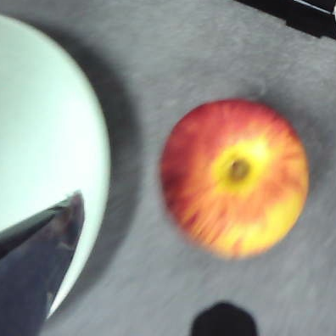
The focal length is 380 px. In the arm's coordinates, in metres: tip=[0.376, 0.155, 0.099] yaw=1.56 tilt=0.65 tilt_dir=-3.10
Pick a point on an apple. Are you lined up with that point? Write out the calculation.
Apple: pixel (234, 178)
Going straight down, the gripper lands at: (219, 209)
Offset right in the image ~ 0.006 m
Offset up in the image ~ 0.013 m
Image right, in the arm's axes = (cos(yaw), sin(yaw)) = (cos(1.56), sin(1.56)) = (0.011, 1.000)
Image up, in the arm's axes = (-sin(yaw), cos(yaw)) = (-1.000, 0.011)
Move = offset right * image right + offset up * image up = 0.006 * (0.011, 1.000) + 0.013 * (-1.000, 0.011) = (-0.013, 0.006) m
Goal = tip + move = (0.376, 0.155) + (-0.013, 0.006) = (0.363, 0.161) m
Length of the move = sqrt((-0.013)**2 + 0.006**2) = 0.014 m
Lined up (within 0.02 m)? 0.014 < 0.02, so yes
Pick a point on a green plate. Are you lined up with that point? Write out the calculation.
Green plate: pixel (8, 149)
Going straight down, the gripper lands at: (219, 209)
Offset right in the image ~ -0.130 m
Offset up in the image ~ 0.040 m
Image right, in the arm's axes = (cos(yaw), sin(yaw)) = (cos(1.56), sin(1.56)) = (0.011, 1.000)
Image up, in the arm's axes = (-sin(yaw), cos(yaw)) = (-1.000, 0.011)
Move = offset right * image right + offset up * image up = -0.130 * (0.011, 1.000) + 0.040 * (-1.000, 0.011) = (-0.041, -0.130) m
Goal = tip + move = (0.376, 0.155) + (-0.041, -0.130) = (0.335, 0.025) m
Length of the move = sqrt((-0.041)**2 + (-0.130)**2) = 0.136 m
Lined up (within 0.02 m)? 0.136 >= 0.02, so no
